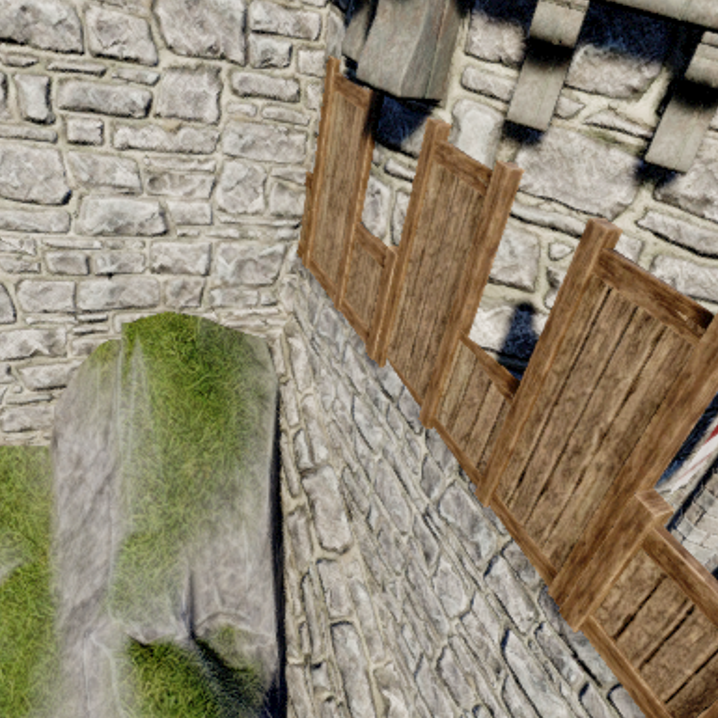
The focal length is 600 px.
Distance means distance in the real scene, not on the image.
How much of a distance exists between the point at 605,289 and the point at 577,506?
4.41ft

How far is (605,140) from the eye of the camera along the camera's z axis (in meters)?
4.64

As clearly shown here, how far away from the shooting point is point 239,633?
7.12 metres

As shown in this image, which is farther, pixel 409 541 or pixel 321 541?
pixel 321 541

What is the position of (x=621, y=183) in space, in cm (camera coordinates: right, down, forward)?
(207, -135, 472)

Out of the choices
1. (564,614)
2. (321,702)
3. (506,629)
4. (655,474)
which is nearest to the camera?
(655,474)

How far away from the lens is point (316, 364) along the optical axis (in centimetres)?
751

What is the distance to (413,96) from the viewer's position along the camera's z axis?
4.73 m

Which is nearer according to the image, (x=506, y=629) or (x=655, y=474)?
(x=655, y=474)

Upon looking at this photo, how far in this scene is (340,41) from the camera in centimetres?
618

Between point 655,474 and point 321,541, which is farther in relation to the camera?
point 321,541

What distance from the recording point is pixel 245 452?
735cm

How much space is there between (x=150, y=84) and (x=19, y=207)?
1.75m

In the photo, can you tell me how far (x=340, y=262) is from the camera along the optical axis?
6.45 m

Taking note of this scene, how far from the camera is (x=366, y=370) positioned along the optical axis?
6.23m

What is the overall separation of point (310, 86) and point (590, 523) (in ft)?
17.5

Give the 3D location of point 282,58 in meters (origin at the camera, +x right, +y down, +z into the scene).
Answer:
(-0.74, -2.98, 6.40)

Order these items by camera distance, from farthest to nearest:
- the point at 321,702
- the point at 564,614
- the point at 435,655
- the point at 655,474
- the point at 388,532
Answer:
the point at 321,702 → the point at 388,532 → the point at 435,655 → the point at 564,614 → the point at 655,474

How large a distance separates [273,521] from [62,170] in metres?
4.51

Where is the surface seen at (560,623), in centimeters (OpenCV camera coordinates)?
(138, 181, 384)

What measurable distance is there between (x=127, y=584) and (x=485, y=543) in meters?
3.98

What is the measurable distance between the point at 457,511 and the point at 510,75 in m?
3.43

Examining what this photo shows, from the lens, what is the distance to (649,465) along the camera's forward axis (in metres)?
3.07
